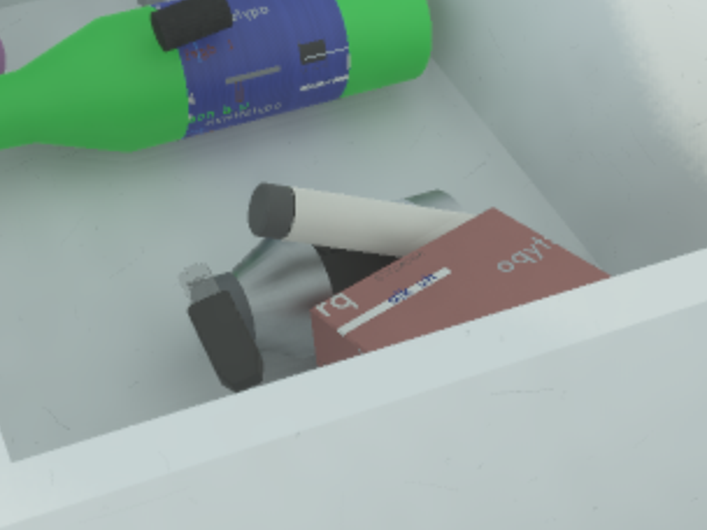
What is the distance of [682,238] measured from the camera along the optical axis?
0.507m

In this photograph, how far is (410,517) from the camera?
0.277 m

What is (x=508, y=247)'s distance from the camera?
0.453 meters

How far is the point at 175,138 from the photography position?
1.809ft

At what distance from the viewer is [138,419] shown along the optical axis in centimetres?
47.8

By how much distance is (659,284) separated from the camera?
262mm

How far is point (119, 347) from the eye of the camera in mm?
497

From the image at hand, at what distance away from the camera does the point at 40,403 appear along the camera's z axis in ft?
1.561
